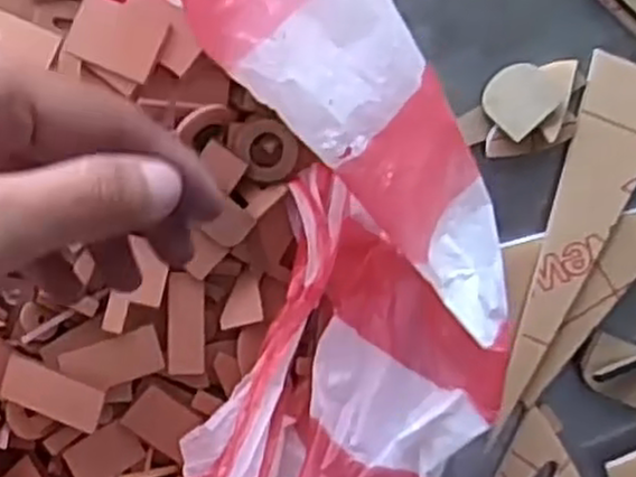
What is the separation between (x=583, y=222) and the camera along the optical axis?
367 mm

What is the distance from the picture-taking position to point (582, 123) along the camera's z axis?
364 mm

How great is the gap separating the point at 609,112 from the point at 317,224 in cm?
14.4

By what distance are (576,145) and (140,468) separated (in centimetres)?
23.0

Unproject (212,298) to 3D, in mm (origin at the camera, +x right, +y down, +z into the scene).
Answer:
(-45, 24, 336)

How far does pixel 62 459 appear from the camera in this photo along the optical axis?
32.3 centimetres

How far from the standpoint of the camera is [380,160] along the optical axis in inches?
9.89

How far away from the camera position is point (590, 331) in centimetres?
37.7

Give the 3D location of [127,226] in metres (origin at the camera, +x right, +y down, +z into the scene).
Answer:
(-0.045, -0.003, 0.189)

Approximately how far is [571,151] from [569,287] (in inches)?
2.30

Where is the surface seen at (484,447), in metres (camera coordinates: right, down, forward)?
(0.071, 0.090, 0.379)

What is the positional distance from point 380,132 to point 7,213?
0.403 feet

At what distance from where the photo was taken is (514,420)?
1.258 ft

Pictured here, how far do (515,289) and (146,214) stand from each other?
22.4 centimetres

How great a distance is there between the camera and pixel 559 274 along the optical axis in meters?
0.37

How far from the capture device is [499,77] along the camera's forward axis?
13.79 inches

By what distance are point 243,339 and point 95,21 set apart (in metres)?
0.14

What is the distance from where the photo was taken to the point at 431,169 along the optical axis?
266 mm
